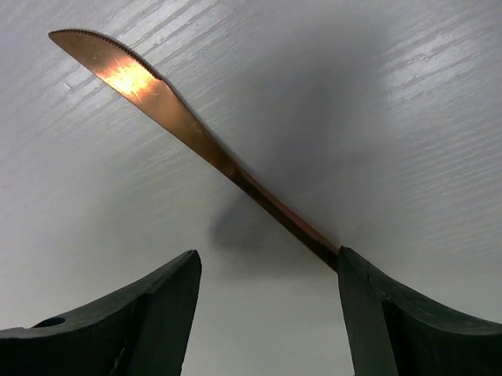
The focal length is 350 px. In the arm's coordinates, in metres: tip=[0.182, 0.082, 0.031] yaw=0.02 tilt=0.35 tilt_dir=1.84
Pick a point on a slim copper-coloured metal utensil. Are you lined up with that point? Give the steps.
Slim copper-coloured metal utensil: at (103, 56)
Spot straight below the gripper: (271, 242)
Error right in the image ≈ -0.054 m
Error up in the image ≈ 0.080 m
Image right, in the arm's axes = (cos(yaw), sin(yaw)) = (cos(0.02), sin(0.02)) = (1.000, 0.020)
Image up, in the arm's axes = (-sin(yaw), cos(yaw)) = (-0.020, 1.000)
Move = error right * image right + error up * image up = -0.054 * (1.000, 0.020) + 0.080 * (-0.020, 1.000) = (-0.056, 0.079) m
Target = tip + move = (0.182, 0.082) + (-0.056, 0.079) = (0.126, 0.161) m
Distance to move = sqrt((-0.056)^2 + 0.079^2) = 0.097 m
Lined up (within 0.02 m)? 0.097 >= 0.02, so no
